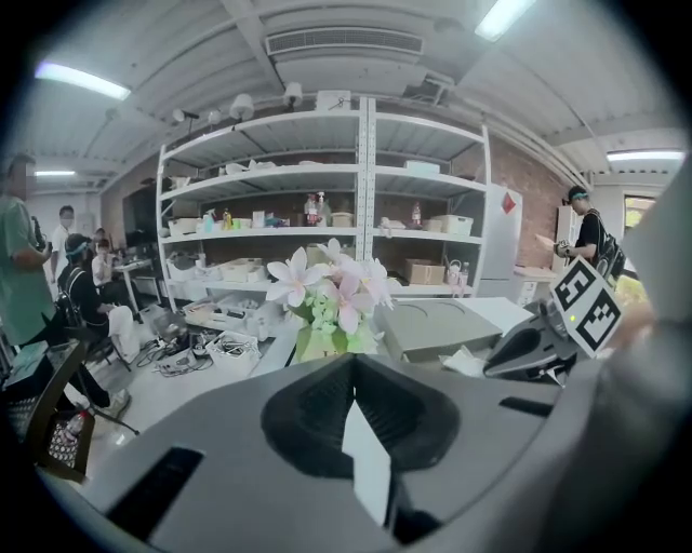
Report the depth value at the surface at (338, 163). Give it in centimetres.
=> 148.5
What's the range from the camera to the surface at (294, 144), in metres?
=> 1.268
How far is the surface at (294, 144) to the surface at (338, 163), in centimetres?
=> 47.9
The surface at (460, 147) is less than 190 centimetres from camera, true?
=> Yep.
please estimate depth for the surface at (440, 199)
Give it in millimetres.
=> 1559
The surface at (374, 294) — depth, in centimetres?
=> 17.9
